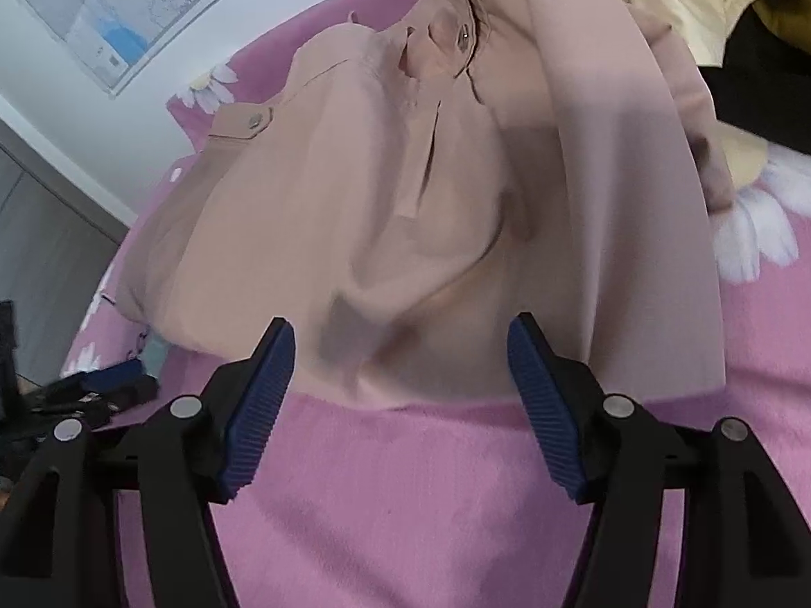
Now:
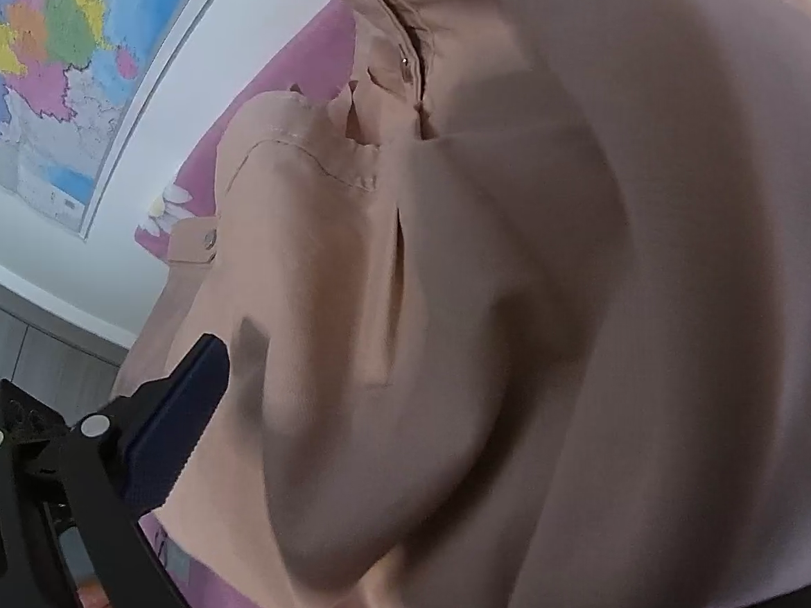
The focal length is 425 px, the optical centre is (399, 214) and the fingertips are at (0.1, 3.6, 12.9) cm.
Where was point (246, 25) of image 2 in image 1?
out of view
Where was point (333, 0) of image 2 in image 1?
out of view
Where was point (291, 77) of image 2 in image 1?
[356, 7]
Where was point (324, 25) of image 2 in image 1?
out of view
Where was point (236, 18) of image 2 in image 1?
out of view
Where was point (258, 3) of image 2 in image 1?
out of view
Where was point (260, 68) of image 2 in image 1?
out of view
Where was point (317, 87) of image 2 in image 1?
[377, 22]
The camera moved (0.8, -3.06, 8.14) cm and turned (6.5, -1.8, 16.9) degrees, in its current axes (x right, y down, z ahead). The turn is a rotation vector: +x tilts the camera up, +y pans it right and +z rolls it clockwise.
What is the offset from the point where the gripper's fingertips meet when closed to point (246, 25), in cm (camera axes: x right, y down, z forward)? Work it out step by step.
In image 1: out of view, so can't triangulate
Depth ~ 28.3 cm
Right of the camera ~ -11.6 cm
Down from the camera ~ -14.2 cm
Offset = (right, down, depth) - fingertips = (-11.6, -14.2, 28.3) - (0.1, 3.6, 12.9) = (-11.7, -17.8, 15.4) cm
Is that point where the fingertips would close? no
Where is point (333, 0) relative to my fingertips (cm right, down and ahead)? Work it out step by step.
In image 1: out of view, so can't triangulate
Depth ~ 26.2 cm
Right of the camera ~ -4.5 cm
Down from the camera ~ -14.6 cm
Offset = (right, down, depth) - fingertips = (-4.5, -14.6, 26.2) - (0.1, 3.6, 12.9) = (-4.6, -18.2, 13.3) cm
Is that point where the fingertips would close? no
